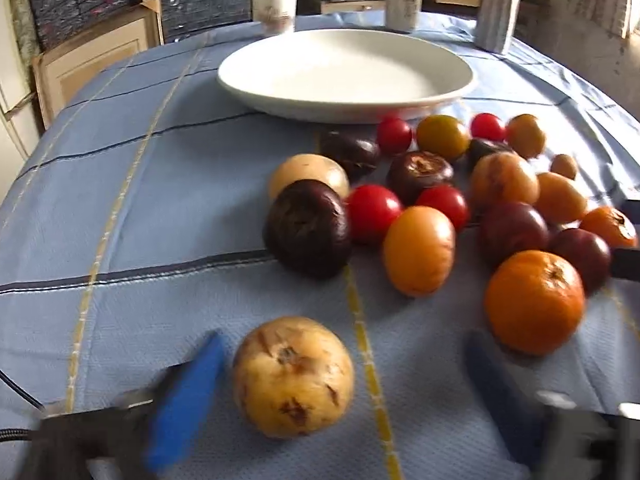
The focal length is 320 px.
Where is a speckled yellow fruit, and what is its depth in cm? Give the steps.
Position in the image: (419, 245)
Endpoints: (414, 296), (422, 206)
Apparent span = √((422 - 414)² + (296 - 206)²) = 90 px
Physical span ≈ 4.0 cm
Depth = focal length · physical span / apparent span = 320 · 4.0 / 90 = 14.2 cm
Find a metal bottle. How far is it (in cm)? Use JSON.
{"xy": [488, 40], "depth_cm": 44.1}
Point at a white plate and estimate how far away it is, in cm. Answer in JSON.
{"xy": [312, 75], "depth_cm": 31.1}
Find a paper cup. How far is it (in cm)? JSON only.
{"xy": [274, 9], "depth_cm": 40.7}
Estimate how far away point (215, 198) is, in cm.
19.7
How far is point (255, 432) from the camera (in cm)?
10.9
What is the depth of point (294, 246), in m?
0.15
